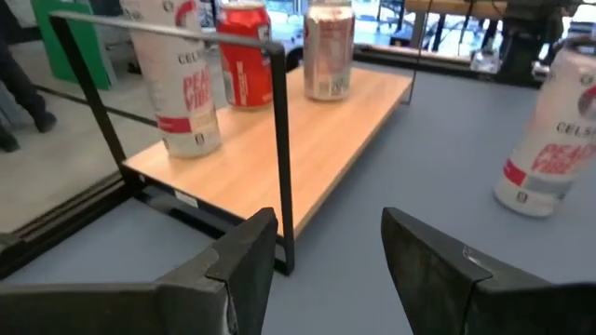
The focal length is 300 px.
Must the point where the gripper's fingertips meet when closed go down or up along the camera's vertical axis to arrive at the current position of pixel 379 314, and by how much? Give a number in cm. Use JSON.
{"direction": "down", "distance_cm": 8.6}

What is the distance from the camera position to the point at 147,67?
0.246 metres

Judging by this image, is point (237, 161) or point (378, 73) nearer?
point (237, 161)

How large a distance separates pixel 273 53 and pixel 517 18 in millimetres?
628

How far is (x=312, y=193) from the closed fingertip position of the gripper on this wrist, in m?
0.145

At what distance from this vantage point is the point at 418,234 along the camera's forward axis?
0.081 m

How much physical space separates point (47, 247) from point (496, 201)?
45.1cm

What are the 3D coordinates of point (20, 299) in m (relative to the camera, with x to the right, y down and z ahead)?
(-0.033, 0.015, 0.036)

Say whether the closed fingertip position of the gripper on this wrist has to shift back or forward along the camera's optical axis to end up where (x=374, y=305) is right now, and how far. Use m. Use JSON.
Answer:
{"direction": "forward", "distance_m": 0.116}

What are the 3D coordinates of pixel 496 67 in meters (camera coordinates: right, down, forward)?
(0.414, -0.218, 0.631)

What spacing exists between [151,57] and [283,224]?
170 millimetres

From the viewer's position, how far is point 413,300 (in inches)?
3.20

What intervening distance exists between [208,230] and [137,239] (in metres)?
0.066

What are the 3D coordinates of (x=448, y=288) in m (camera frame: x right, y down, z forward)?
(0.032, 0.026, 0.065)

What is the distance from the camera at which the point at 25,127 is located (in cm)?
217.4

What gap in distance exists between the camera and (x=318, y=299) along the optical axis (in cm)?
23.0

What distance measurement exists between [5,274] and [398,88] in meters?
0.496

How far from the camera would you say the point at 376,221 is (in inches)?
11.75

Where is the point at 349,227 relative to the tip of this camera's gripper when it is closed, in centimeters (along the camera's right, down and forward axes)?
(3.7, 3.6, 18.3)

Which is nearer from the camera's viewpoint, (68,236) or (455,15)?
(68,236)

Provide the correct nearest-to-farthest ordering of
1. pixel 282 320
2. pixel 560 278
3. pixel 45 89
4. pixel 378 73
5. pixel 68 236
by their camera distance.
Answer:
pixel 282 320, pixel 560 278, pixel 68 236, pixel 378 73, pixel 45 89

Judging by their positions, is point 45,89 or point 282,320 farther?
point 45,89

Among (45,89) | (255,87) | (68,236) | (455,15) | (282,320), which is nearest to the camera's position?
(282,320)

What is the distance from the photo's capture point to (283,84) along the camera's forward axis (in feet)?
0.497

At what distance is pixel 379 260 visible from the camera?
26.1cm

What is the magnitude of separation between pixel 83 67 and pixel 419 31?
6.385 feet

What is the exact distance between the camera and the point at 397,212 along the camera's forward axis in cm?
10.1
